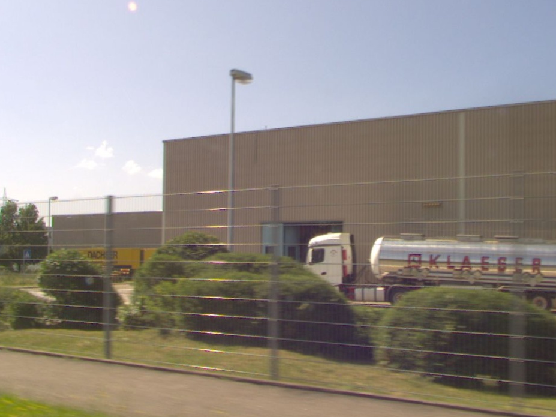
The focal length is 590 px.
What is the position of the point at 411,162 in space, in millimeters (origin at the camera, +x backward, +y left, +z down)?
(-33705, -7540, -2459)

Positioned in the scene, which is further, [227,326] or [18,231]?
[227,326]

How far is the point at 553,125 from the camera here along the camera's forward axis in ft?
100

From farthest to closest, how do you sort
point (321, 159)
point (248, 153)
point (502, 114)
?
1. point (248, 153)
2. point (321, 159)
3. point (502, 114)

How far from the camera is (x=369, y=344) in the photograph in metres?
10.4

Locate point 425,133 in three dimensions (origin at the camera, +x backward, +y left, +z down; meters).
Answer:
(-33.50, -8.30, -4.04)

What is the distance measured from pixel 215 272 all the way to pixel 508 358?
6282 millimetres

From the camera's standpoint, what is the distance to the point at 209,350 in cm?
969

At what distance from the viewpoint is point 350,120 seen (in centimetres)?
3546

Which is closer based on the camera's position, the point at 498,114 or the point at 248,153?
the point at 498,114

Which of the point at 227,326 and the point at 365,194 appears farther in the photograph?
the point at 365,194

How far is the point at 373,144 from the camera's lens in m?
34.8

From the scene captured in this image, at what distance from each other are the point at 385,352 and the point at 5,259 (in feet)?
19.5

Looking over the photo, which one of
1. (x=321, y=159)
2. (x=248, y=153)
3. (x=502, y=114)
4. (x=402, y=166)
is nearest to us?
(x=502, y=114)

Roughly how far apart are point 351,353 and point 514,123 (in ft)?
82.5

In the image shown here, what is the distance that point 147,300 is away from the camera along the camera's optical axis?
12.6m

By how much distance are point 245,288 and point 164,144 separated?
32837 millimetres

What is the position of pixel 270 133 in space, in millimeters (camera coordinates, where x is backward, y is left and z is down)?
(-37945, 474, -4595)

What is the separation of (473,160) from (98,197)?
27608 millimetres

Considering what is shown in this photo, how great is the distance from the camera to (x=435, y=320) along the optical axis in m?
8.36

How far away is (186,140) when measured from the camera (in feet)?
134

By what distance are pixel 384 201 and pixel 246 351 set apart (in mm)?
25721

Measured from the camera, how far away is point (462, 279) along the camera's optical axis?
28.6 m
